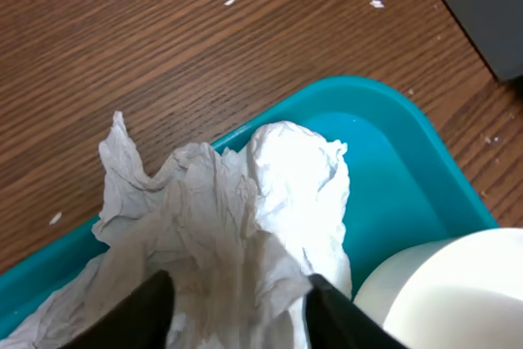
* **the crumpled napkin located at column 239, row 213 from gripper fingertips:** 2.8 cm
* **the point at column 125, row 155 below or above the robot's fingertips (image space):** Above
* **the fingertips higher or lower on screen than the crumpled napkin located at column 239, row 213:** Lower
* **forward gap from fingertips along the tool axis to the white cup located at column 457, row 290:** 1.5 cm
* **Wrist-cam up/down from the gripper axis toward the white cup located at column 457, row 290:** Down
